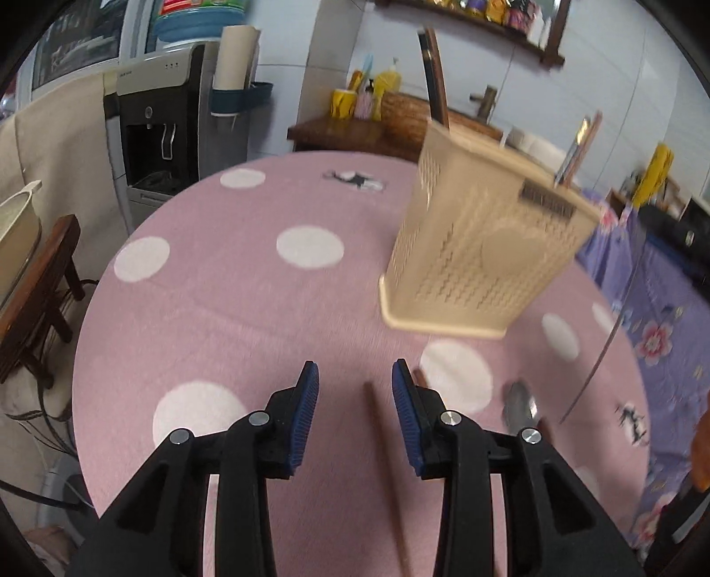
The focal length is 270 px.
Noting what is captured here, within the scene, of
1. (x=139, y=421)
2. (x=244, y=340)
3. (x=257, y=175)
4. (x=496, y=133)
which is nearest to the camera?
(x=139, y=421)

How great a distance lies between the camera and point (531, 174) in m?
0.119

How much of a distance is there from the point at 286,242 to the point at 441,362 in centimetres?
19.0

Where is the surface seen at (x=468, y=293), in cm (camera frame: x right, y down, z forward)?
(8.7, -0.3, 19.6)

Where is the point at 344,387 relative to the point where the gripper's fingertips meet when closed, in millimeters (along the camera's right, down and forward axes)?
(-8, 27, 50)

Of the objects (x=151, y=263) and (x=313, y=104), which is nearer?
(x=151, y=263)

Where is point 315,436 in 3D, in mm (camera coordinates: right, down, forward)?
(-25, 87, 153)

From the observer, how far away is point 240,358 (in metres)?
0.177

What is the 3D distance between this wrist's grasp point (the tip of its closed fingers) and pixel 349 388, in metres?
0.057

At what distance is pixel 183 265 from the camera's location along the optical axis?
22.2 cm

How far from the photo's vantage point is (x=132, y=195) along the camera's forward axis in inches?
23.26

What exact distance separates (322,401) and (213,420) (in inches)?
2.92

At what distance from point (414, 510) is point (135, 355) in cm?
22.3

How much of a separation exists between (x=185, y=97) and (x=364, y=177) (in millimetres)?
458

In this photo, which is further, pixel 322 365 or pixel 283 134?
pixel 283 134

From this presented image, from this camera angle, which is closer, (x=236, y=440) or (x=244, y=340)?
(x=236, y=440)

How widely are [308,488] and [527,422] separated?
170 millimetres

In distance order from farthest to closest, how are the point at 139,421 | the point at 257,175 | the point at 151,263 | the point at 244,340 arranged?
the point at 257,175, the point at 151,263, the point at 244,340, the point at 139,421

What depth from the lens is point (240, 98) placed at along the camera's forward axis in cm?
45.7

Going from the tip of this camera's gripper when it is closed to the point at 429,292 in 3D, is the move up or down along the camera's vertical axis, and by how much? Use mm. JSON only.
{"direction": "up", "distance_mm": 39}

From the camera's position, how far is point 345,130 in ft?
2.219

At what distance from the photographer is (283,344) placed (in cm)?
19.3

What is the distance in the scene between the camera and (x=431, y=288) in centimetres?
19.5

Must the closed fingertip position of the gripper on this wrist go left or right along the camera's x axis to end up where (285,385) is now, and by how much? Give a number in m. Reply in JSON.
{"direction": "left", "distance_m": 0.047}

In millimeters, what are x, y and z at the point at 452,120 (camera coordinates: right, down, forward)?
(240, -440, 538)

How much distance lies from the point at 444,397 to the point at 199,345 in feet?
0.614

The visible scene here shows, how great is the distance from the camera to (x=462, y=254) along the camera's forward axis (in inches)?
6.56
